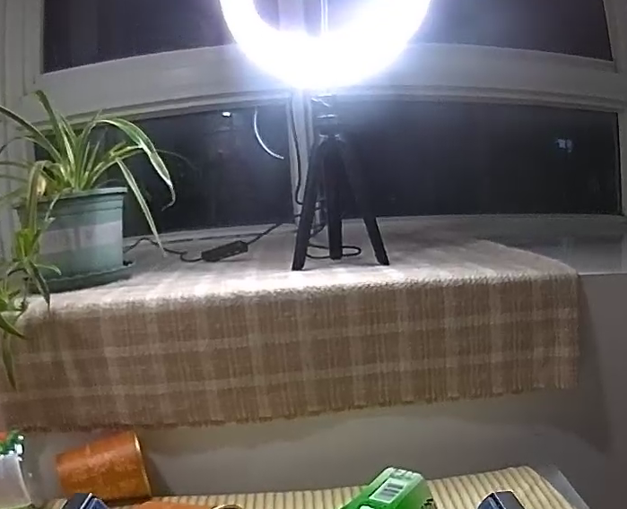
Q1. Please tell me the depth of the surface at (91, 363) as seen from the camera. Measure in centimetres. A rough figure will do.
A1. 51cm, roughly.

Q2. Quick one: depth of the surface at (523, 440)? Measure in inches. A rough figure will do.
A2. 22in, roughly.

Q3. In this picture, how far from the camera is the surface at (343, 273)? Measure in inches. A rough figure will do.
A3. Around 23in.

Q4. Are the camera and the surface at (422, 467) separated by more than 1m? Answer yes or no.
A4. no

